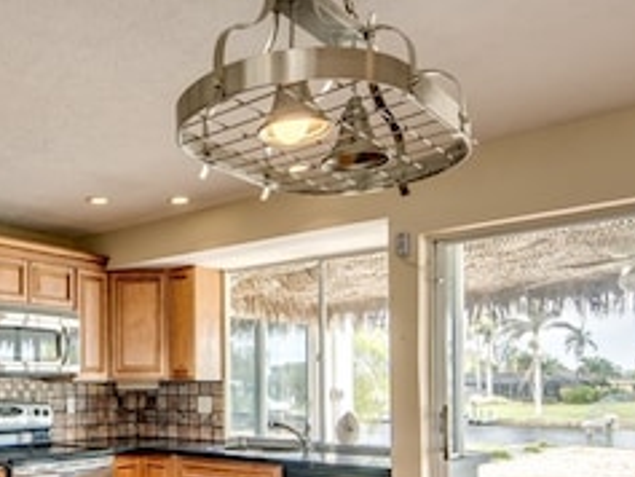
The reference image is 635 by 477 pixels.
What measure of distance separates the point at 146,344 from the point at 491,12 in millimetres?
3149

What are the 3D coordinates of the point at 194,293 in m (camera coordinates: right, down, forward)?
(-0.83, 0.37, 4.82)

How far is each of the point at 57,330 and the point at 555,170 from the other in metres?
2.80

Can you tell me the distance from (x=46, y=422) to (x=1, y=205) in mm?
1453

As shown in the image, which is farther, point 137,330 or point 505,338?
point 137,330

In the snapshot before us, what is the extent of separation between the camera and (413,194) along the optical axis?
3.76m

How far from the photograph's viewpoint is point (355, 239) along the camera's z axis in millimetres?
4535

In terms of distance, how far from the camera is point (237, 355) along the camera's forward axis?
5087 mm

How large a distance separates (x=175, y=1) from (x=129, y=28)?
206mm

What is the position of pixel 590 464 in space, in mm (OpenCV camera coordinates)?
(1121, 1000, 3429)

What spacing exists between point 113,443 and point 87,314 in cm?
101

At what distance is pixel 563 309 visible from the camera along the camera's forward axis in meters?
3.56

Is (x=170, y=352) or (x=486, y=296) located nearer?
(x=486, y=296)

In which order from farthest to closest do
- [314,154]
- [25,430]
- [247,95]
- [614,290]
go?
[25,430] > [614,290] > [314,154] > [247,95]

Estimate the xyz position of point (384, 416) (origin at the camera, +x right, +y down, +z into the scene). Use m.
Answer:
(0.38, 1.11, 4.59)

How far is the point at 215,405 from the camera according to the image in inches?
195

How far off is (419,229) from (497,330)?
588mm

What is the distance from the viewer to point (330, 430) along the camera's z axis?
4.76 meters

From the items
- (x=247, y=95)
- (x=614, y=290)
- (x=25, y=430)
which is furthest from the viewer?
(x=25, y=430)

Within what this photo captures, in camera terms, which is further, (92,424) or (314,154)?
(92,424)

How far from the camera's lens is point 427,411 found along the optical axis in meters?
3.57

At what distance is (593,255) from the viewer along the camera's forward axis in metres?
3.54

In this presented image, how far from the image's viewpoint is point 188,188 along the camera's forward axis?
4101 mm
